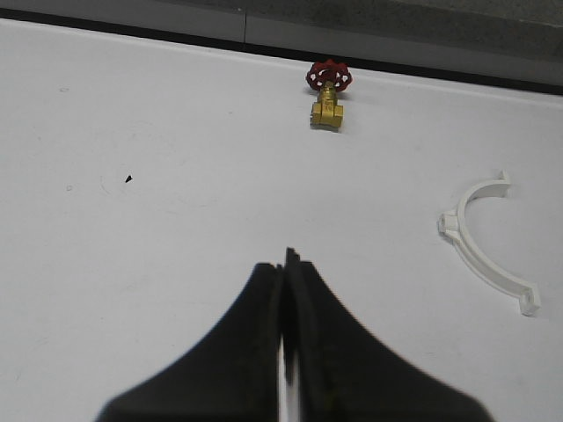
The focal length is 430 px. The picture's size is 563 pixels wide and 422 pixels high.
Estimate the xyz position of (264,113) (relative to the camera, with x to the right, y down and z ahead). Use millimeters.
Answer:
(-20, -88, 488)

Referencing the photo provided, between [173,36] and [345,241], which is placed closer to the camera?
[345,241]

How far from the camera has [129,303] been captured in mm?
335

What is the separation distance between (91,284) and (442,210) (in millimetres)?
325

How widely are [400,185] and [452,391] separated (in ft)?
1.29

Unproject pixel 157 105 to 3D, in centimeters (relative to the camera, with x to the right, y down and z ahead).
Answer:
(-13.7, -9.5, 47.7)

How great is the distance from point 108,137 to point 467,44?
0.43m

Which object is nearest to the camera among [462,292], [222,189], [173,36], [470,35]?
[462,292]

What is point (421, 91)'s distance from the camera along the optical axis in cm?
54.3

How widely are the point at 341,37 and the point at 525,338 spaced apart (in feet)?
1.25

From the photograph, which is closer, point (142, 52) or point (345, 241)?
point (345, 241)

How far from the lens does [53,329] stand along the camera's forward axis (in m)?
0.32

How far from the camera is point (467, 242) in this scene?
38.6cm

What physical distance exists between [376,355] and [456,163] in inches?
17.23

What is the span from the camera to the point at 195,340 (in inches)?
12.72

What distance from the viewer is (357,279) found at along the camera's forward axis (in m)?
0.37

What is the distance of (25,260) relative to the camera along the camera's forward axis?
348 millimetres

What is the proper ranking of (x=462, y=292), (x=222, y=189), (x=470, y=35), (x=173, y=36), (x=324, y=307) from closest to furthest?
(x=324, y=307) → (x=462, y=292) → (x=222, y=189) → (x=470, y=35) → (x=173, y=36)

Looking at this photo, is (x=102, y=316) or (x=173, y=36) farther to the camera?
(x=173, y=36)

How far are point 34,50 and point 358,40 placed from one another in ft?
1.27

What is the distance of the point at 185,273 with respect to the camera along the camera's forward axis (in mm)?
355

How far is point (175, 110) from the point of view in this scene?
476 mm

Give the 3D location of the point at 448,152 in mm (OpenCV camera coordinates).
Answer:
(184, -43, 480)
